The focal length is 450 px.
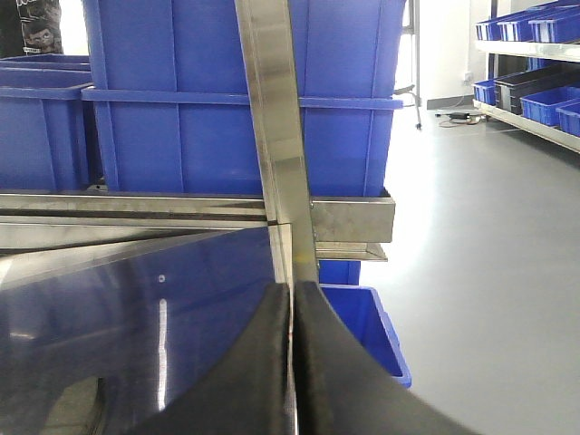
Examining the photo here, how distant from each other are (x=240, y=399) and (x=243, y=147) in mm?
637

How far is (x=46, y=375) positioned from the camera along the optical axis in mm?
378

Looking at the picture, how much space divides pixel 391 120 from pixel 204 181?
308mm

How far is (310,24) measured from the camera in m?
0.636

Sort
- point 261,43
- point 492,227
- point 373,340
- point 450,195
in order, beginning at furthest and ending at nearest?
point 450,195, point 492,227, point 373,340, point 261,43

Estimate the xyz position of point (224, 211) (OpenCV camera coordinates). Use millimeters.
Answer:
(-99, 11, 677)

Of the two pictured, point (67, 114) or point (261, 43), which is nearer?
point (261, 43)

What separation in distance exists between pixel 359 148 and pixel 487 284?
1.528m

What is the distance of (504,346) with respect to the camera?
159.8 centimetres

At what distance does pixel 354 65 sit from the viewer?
661 mm

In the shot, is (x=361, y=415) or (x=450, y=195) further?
(x=450, y=195)

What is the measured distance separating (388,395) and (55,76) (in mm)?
974

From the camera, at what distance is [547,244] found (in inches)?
87.76

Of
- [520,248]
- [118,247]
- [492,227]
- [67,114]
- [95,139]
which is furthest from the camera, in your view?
[492,227]

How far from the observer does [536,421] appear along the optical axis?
1.291m

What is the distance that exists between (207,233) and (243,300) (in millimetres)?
195

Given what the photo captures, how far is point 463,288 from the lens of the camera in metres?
1.953

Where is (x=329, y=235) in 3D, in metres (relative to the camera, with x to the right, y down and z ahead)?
(0.063, 0.049, 0.706)

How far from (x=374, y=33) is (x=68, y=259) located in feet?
1.722

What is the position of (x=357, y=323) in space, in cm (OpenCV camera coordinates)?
(19.4, 34.0, 128.6)

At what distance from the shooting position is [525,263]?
82.39 inches

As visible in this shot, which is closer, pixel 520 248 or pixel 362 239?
pixel 362 239

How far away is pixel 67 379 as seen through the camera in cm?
37.1
